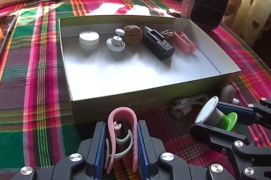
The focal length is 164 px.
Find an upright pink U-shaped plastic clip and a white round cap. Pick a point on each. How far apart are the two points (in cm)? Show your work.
Upright pink U-shaped plastic clip: pixel (122, 132), depth ≈ 12.6 cm
White round cap: pixel (88, 38), depth ≈ 20.5 cm
Offset in the image plane ≈ 10.7 cm
Depth offset = 20.5 - 12.6 = 7.9 cm
Total distance = √(offset in the image plane² + depth offset²) = √(10.7² + 7.9²) = 13.3 cm
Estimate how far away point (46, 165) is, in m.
0.115
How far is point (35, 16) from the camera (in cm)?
26.8
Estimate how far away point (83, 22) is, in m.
0.221
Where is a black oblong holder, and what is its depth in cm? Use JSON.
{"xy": [157, 42], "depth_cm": 22.7}
